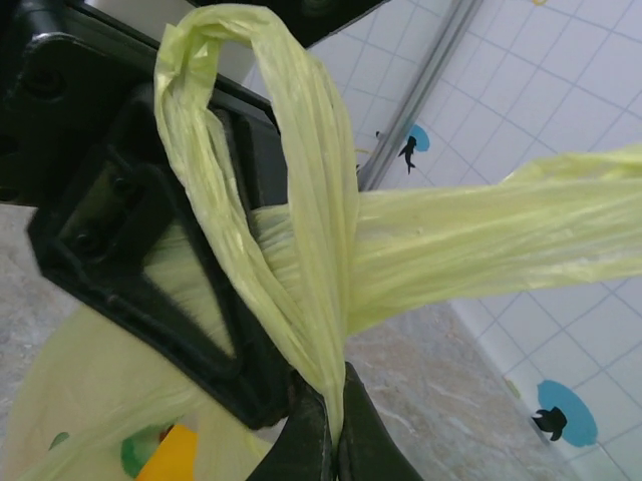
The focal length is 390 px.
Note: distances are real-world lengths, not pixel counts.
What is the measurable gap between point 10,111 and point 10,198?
0.023 metres

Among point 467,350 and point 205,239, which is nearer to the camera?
point 205,239

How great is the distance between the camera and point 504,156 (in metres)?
0.639

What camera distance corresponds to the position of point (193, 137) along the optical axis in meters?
0.081

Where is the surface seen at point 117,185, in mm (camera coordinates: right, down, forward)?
(-47, -12, 88)

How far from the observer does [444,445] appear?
1.448ft

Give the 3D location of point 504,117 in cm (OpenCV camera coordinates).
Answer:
(29.6, -20.4, 64.3)

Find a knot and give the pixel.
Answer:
[313, 251]

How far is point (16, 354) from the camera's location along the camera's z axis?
0.334 m

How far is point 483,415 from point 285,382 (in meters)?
0.509

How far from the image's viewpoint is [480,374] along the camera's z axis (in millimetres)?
565

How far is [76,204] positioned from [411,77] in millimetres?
787

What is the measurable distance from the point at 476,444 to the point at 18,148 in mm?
522

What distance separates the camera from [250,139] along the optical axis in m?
0.109

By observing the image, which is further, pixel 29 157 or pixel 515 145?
pixel 515 145

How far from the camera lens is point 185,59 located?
0.270 ft

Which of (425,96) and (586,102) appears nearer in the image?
(586,102)

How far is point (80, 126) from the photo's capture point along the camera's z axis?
0.084 metres
